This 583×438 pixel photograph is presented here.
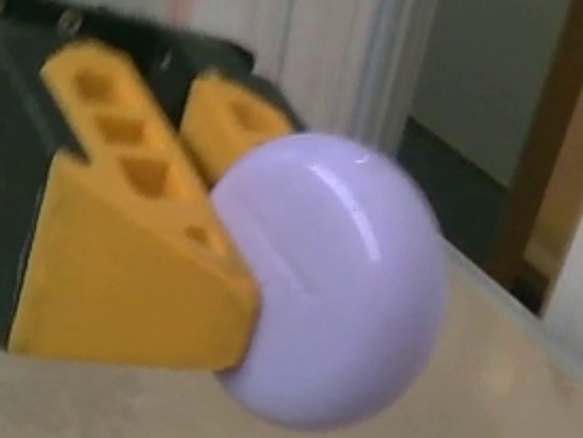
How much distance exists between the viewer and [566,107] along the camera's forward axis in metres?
1.86

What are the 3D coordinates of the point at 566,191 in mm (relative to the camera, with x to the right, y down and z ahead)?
(277, -28, 823)

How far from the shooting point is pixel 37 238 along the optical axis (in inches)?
5.48

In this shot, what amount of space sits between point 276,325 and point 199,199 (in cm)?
2.7

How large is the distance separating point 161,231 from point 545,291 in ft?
2.57

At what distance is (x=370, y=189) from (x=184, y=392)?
497mm

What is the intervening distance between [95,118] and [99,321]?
0.115ft

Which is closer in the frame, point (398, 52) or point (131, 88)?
point (131, 88)

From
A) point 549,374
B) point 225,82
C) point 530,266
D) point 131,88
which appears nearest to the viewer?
point 131,88

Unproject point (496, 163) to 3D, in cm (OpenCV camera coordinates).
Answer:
(75.1, -20.3, 302.3)

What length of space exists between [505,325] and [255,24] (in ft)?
1.23

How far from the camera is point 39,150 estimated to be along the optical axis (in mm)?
140

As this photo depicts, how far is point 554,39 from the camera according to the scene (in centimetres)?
270.5

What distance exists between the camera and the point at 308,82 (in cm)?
89.1

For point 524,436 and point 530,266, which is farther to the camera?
point 530,266

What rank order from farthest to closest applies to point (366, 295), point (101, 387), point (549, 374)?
1. point (549, 374)
2. point (101, 387)
3. point (366, 295)

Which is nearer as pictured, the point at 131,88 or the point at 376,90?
the point at 131,88

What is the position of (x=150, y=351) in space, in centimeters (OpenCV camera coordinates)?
(-2.3, 2.2, 14.0)

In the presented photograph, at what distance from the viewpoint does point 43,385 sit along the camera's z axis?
589 millimetres

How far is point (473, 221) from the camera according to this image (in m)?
2.83

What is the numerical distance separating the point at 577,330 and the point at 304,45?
401 mm

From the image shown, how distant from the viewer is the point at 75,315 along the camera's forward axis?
0.459 feet

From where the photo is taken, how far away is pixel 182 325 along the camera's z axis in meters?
0.14
